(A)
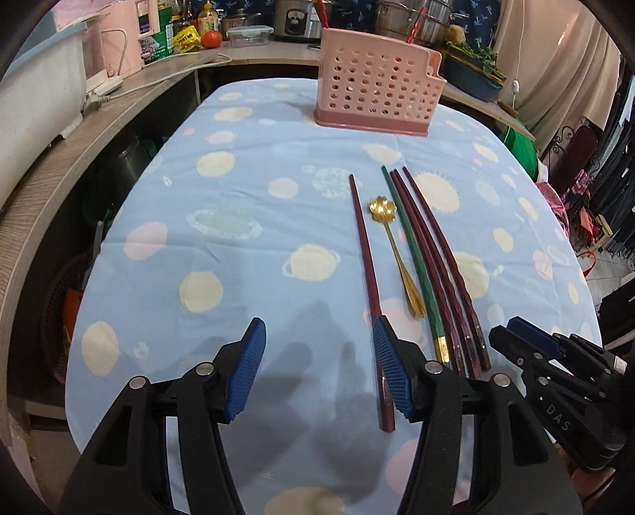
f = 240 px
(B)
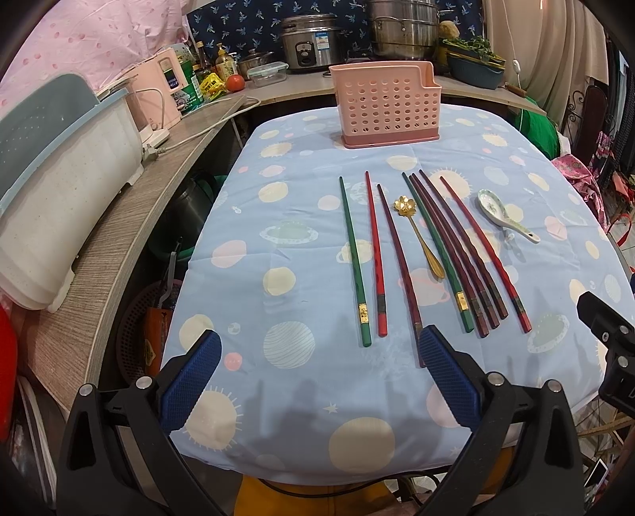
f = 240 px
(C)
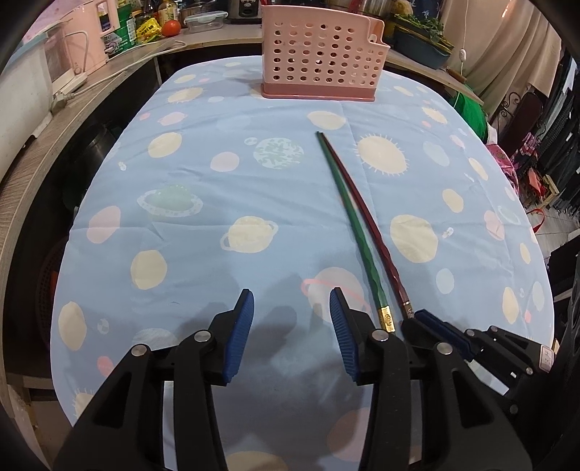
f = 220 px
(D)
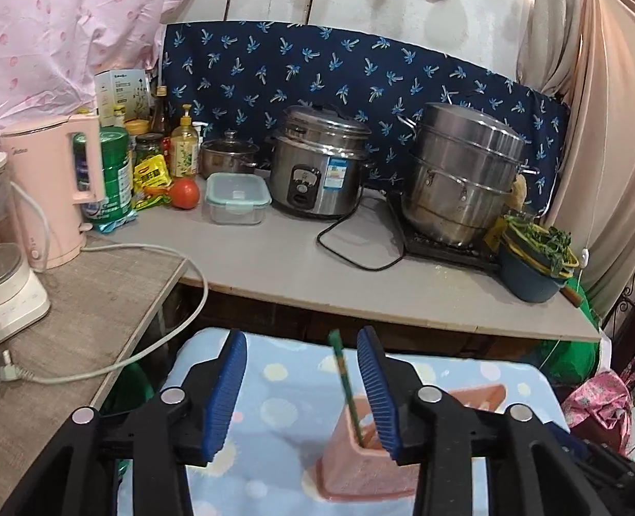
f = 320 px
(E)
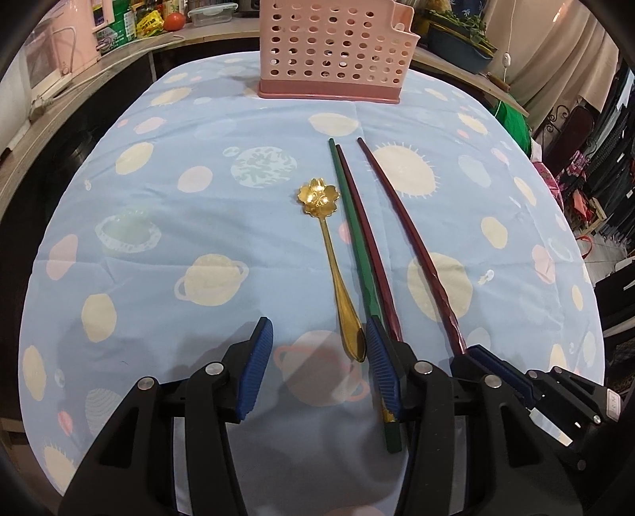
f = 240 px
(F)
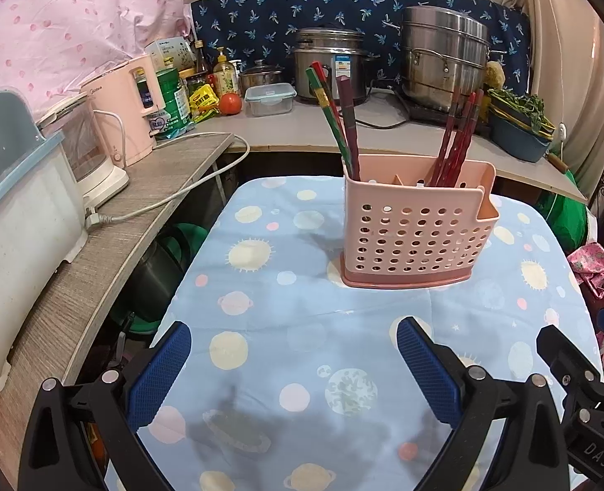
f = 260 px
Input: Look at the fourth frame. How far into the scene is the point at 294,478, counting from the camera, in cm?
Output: 30.4
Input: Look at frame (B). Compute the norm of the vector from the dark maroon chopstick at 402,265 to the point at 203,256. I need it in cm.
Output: 24.3
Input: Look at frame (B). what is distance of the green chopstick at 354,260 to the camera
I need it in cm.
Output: 25.3
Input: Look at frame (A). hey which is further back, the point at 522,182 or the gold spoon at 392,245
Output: point at 522,182
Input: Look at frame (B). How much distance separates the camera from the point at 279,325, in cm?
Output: 22.4
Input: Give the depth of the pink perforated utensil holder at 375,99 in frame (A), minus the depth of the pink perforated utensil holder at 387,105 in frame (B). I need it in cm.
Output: -5.3
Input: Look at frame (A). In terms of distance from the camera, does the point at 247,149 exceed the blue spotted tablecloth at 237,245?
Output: Yes
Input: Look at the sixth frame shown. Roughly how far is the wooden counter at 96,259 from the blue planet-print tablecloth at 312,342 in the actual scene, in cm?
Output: 31.5
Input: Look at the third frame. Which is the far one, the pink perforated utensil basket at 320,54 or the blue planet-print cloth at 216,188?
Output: pink perforated utensil basket
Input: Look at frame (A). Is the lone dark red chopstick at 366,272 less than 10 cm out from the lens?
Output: No
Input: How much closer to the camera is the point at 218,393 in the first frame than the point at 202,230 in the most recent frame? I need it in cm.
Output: 58.3
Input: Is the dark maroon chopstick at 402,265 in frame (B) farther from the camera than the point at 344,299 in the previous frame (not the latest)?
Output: Yes
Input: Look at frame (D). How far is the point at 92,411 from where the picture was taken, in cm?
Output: 6.2
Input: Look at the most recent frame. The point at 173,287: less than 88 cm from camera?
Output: Yes
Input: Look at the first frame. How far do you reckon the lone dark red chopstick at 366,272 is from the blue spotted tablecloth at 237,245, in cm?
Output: 10.6
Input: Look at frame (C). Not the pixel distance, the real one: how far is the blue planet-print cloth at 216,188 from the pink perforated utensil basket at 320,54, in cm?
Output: 23.2
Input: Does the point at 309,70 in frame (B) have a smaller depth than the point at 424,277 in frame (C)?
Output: No
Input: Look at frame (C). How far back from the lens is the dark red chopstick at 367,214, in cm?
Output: 18.9
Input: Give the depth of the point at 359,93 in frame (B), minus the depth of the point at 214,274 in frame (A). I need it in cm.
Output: 13.8
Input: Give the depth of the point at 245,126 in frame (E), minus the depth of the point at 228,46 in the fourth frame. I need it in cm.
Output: -60.5
